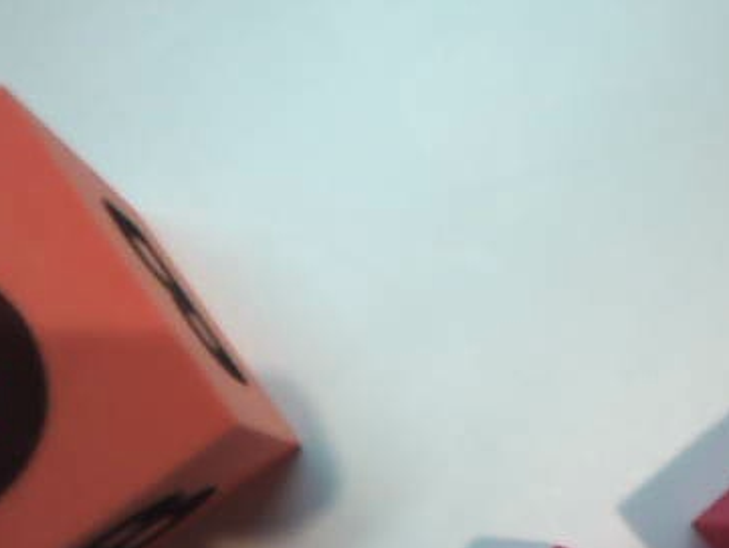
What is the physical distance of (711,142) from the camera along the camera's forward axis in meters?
0.162

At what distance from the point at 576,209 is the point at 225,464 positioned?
7.6 centimetres

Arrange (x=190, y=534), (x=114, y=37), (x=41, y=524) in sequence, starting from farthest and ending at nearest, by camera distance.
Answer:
(x=114, y=37)
(x=190, y=534)
(x=41, y=524)

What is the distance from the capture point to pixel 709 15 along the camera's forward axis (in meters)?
0.167

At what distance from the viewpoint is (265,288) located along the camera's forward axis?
0.162m

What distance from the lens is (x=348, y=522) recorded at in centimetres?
15.2

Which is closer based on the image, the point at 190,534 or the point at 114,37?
the point at 190,534

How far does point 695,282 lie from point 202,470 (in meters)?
0.091

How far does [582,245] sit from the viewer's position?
0.523 feet

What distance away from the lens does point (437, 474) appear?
0.500 feet

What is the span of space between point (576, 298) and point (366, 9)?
65 mm

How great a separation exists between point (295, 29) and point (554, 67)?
4.7cm

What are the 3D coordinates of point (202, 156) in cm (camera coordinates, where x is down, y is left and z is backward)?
(-2.0, 2.8, -16.8)

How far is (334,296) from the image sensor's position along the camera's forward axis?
16.1 cm

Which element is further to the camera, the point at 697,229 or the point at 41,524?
the point at 697,229

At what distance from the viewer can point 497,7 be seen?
17.0 centimetres

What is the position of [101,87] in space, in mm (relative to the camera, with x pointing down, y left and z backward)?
(-33, 46, -172)

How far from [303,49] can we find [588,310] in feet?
0.228

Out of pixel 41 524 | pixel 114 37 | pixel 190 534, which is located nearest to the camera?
pixel 41 524

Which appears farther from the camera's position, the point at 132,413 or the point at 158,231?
the point at 158,231

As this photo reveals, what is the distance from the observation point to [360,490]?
0.501 ft

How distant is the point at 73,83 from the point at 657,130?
10.4 cm

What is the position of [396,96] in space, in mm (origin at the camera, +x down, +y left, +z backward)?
(-32, -6, -168)
